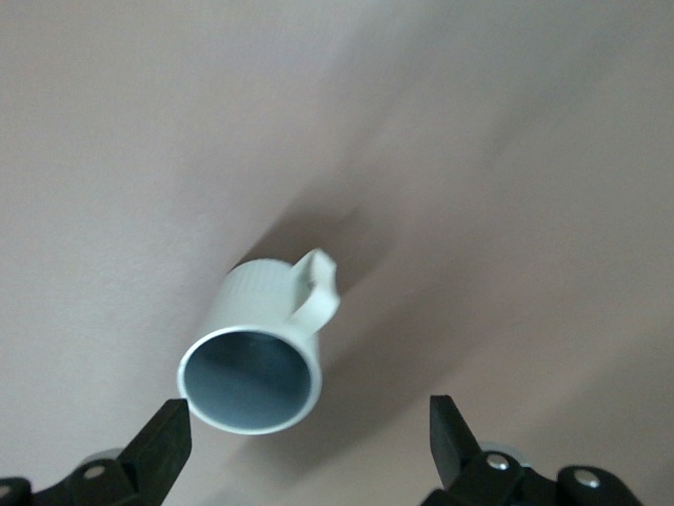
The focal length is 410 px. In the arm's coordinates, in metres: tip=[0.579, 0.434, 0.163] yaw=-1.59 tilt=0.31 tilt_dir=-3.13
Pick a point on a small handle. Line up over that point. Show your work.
Small handle: at (317, 269)
Spot straight below the gripper: (317, 303)
Offset right in the picture: about -0.001 m
Offset up in the picture: about 0.000 m
Picture right, in the arm's axes = (cos(yaw), sin(yaw)) = (cos(-1.59), sin(-1.59)) = (-0.019, -1.000)
Picture up, in the arm's axes = (-sin(yaw), cos(yaw)) = (1.000, -0.019)
Move = offset right * picture right + offset up * picture up = -0.001 * (-0.019, -1.000) + 0.000 * (1.000, -0.019) = (0.000, 0.001) m
Target = tip + move = (0.579, 0.434) + (0.000, 0.001) = (0.579, 0.435) m
Length of the move = sqrt(0.000^2 + 0.001^2) = 0.001 m
Lined up before the move (within 0.02 m)? 0.001 < 0.02, so yes
